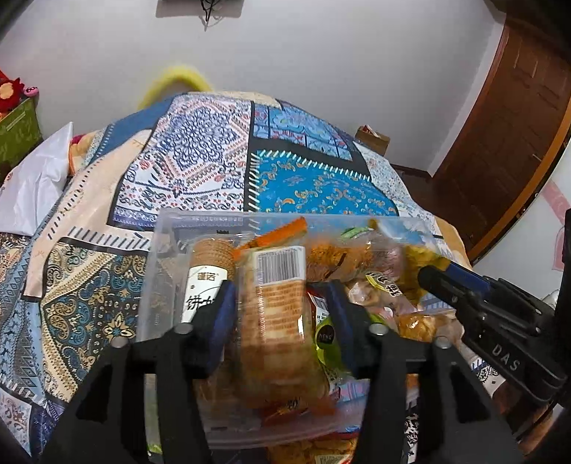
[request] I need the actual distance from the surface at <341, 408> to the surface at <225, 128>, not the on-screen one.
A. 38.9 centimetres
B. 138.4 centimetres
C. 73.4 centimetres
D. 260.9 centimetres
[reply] A
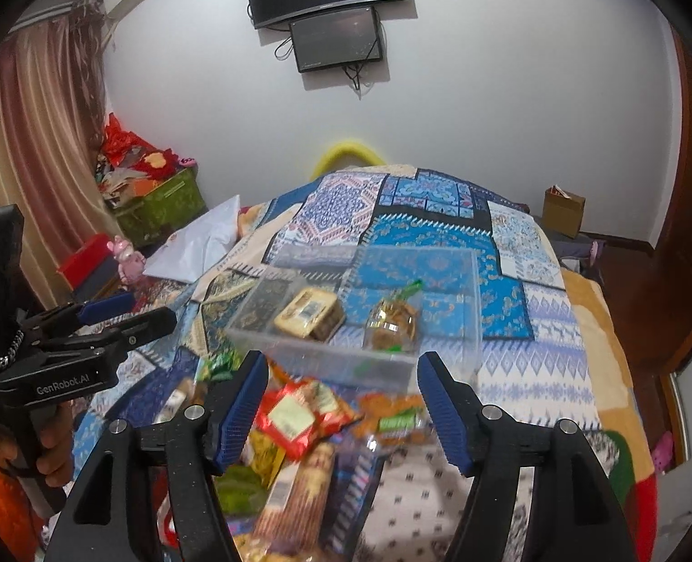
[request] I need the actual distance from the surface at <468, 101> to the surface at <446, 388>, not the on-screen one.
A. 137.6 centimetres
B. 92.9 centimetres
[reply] A
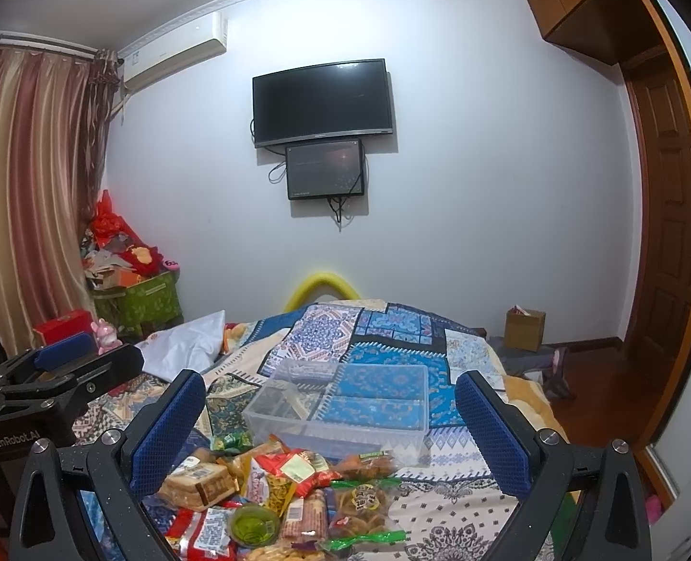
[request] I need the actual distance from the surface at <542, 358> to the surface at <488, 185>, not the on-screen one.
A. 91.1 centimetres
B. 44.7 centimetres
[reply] A
